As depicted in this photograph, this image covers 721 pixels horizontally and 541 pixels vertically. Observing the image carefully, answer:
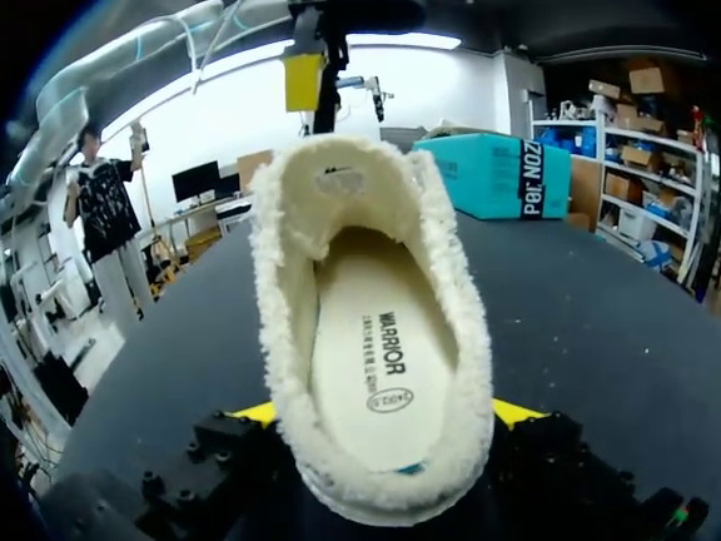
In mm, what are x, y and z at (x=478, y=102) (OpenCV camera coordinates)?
(1611, -2519, 2965)

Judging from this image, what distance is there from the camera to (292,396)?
6.7 centimetres

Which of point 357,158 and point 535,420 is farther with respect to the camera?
point 357,158

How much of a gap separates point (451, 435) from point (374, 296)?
0.091 metres

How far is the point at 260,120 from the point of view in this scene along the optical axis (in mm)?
2701

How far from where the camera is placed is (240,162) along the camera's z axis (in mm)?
1583

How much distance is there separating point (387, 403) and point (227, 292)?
0.753 feet

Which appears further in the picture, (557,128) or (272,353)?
(557,128)

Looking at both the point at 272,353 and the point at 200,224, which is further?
the point at 200,224

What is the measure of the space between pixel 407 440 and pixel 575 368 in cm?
11.6

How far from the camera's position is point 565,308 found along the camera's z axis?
15.6 centimetres

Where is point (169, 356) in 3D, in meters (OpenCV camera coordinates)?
(-0.154, 0.061, 0.160)

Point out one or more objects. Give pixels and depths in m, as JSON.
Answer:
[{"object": "insole", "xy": [368, 357], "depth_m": 0.104}]

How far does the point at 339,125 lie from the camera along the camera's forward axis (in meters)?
2.895

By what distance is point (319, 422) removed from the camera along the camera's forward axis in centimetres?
6.4

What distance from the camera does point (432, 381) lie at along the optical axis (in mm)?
86

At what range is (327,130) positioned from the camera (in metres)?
0.230

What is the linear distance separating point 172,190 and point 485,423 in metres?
3.629
